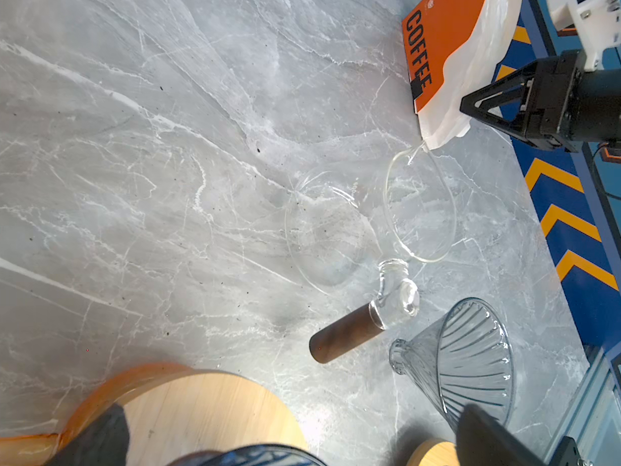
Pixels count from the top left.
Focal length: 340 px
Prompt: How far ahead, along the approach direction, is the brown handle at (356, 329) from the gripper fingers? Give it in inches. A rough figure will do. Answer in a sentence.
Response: Depth-wise, along the approach, the brown handle at (356, 329) lies in front of the fingers by 5 inches.

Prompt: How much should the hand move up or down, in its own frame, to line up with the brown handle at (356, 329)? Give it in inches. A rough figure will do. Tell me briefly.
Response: Shift 3 inches down.

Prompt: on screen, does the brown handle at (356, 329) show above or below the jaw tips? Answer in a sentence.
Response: In the picture, the brown handle at (356, 329) is above the jaw tips.

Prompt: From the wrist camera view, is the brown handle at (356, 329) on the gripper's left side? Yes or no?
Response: No.

